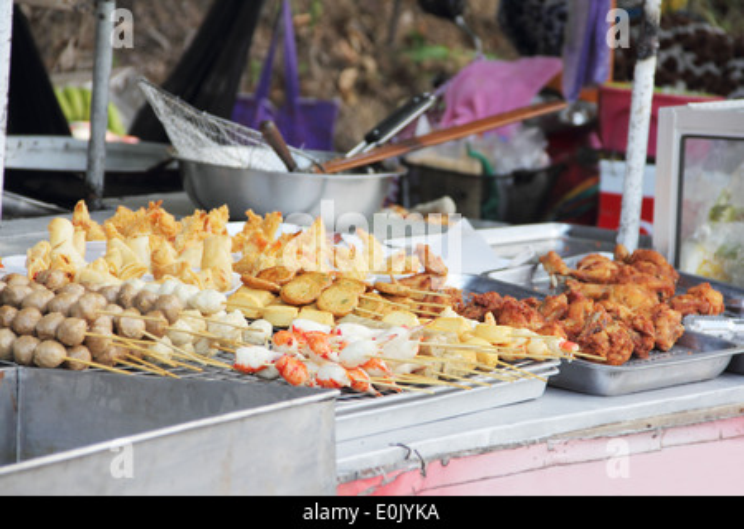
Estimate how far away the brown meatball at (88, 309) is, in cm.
222.9
